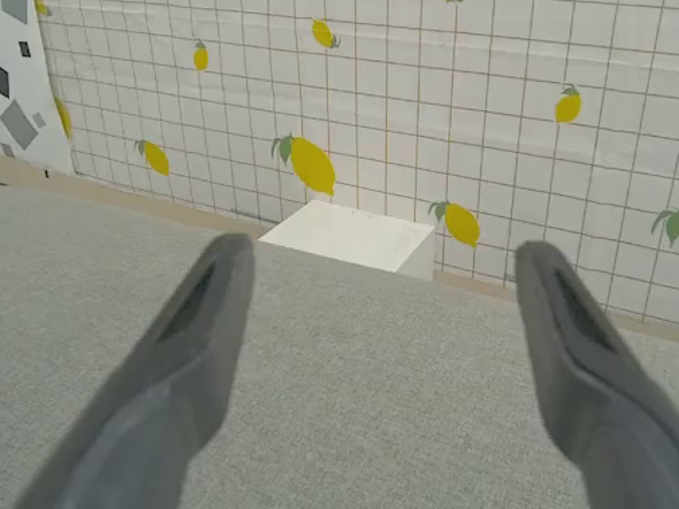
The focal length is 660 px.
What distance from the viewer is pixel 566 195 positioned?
88.1 cm

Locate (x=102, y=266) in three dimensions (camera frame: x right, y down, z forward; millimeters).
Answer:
(-167, 8, 472)

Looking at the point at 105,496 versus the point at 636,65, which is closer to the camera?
the point at 105,496

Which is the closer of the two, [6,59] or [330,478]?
[330,478]

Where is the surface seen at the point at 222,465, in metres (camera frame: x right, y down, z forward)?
(-0.052, 0.093, 0.303)

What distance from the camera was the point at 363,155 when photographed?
1.014m

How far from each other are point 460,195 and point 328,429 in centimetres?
68.6

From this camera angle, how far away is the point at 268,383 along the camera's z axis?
0.354 meters

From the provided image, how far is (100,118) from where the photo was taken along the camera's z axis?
4.155 feet

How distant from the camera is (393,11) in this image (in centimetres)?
88.5

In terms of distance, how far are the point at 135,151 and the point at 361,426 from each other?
1.054 meters

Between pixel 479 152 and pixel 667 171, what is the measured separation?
0.243 m

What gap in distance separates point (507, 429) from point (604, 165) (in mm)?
609

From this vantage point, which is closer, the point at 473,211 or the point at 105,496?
the point at 105,496

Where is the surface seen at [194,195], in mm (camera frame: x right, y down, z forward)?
(-271, -111, 1237)

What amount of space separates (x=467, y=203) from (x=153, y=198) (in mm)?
636

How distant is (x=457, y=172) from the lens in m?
0.949

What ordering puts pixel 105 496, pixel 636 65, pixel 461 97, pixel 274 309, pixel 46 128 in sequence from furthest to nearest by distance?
1. pixel 46 128
2. pixel 461 97
3. pixel 636 65
4. pixel 274 309
5. pixel 105 496

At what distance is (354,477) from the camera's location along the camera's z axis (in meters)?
0.298

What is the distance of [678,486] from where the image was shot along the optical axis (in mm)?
66

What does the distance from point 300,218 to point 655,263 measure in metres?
0.518

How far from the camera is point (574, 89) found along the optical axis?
0.812m

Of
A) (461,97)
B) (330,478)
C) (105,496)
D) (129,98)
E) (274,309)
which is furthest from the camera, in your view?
(129,98)
